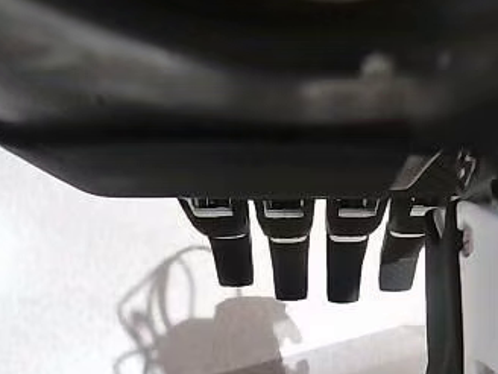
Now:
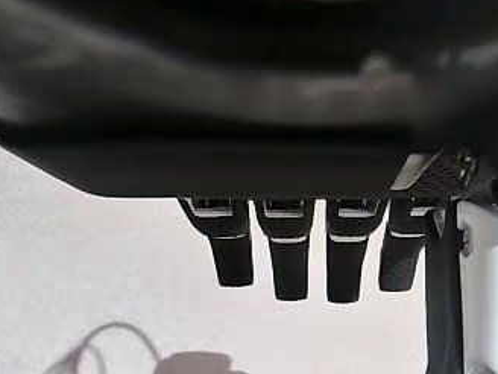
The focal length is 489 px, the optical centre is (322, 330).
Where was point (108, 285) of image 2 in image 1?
[164, 211]
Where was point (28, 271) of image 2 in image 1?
[86, 206]
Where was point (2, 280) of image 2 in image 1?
[63, 219]
